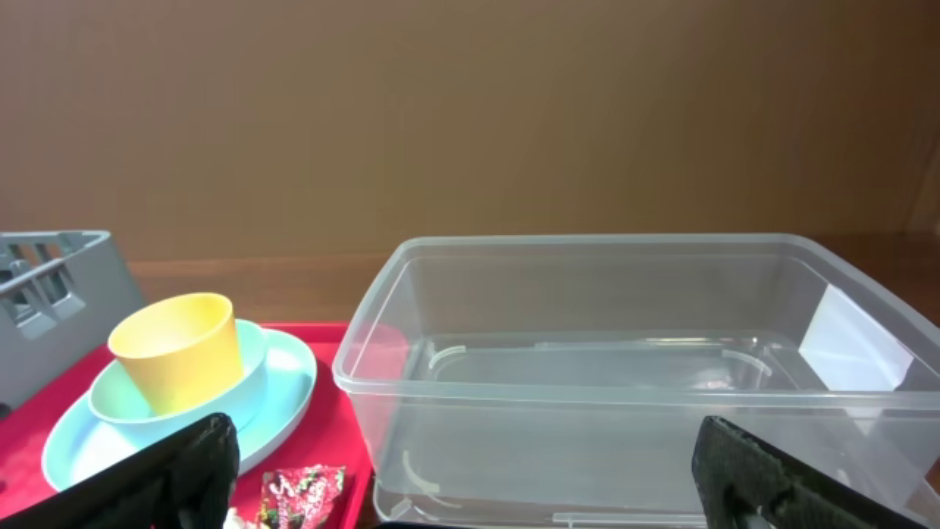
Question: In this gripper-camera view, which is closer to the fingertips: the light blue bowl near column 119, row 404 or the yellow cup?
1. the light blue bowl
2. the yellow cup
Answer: 2

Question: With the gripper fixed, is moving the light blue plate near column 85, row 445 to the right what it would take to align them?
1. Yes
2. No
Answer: 1

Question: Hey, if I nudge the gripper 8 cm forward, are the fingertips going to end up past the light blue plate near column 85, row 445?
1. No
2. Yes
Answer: 1

